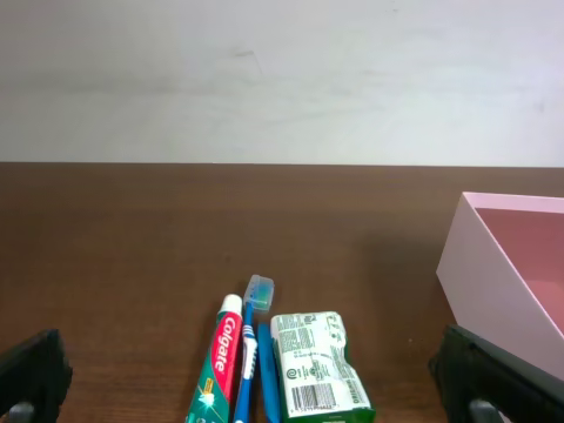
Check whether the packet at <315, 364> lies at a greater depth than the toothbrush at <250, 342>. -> No.
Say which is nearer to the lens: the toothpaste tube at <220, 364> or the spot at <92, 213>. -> The toothpaste tube at <220, 364>.
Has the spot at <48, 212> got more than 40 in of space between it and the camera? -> No.
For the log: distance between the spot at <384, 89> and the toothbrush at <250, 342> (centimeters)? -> 43.3 cm.
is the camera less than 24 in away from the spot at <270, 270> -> Yes.
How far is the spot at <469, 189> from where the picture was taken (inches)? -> 22.5 in.
